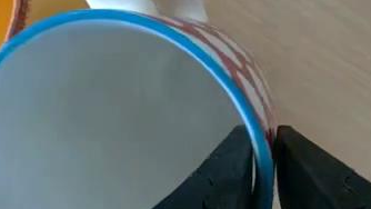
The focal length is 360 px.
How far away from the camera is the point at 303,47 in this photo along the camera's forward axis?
0.625 feet

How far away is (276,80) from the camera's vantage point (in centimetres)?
19.7

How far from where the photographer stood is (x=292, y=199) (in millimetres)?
81

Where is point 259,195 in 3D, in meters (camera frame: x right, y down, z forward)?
(0.017, 0.021, 0.084)

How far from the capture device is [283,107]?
0.20 meters

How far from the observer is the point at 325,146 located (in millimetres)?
196

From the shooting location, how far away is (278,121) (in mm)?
201

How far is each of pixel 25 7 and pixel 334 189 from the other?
0.10 m

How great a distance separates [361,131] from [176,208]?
0.531 ft

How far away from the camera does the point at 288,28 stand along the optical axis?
0.19m

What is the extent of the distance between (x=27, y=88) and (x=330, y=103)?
0.492ft

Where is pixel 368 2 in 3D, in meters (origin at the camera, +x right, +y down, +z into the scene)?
(0.098, -0.054, 0.179)

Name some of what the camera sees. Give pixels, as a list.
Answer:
- white mug (106, 130)

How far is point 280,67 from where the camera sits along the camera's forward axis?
7.68 inches
